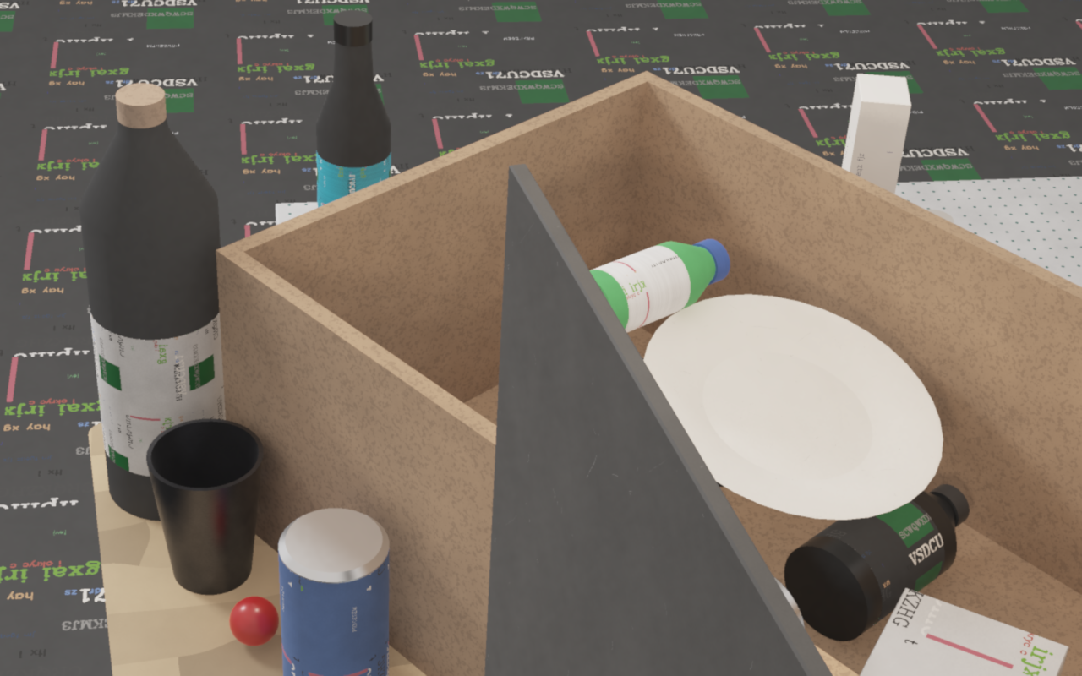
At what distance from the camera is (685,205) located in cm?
143.2

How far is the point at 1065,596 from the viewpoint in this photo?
4.215 ft

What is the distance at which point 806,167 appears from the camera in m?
1.325

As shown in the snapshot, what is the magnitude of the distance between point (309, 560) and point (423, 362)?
29.9 cm

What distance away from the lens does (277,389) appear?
119.8 centimetres

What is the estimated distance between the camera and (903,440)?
123.6cm

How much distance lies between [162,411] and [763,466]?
40.0 centimetres

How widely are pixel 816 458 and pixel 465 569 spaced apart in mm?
254

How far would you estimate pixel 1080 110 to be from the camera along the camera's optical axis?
3520 millimetres

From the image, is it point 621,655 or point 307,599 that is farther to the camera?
point 307,599

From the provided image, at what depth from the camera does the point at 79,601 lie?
2.305 m

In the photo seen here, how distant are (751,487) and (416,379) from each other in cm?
23.1

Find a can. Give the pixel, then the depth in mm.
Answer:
(335, 595), 1097 mm

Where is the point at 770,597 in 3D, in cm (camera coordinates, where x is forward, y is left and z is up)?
(61.6, -7.6, -8.6)

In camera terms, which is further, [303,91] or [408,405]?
[303,91]

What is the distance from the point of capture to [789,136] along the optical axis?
3.377 metres

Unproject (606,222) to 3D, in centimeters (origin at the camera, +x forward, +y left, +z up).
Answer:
(145.6, -5.1, 9.0)

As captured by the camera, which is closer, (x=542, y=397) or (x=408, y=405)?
(x=542, y=397)
